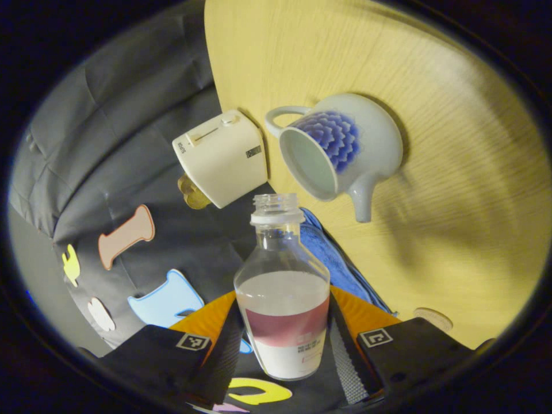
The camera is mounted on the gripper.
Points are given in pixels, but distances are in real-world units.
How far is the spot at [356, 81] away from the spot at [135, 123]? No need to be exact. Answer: around 16 inches
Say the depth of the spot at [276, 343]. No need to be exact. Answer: around 3 inches
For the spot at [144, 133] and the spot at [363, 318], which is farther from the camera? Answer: the spot at [144, 133]
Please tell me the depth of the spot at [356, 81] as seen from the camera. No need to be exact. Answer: around 4 inches
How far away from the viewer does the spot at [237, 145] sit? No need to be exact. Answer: around 11 inches
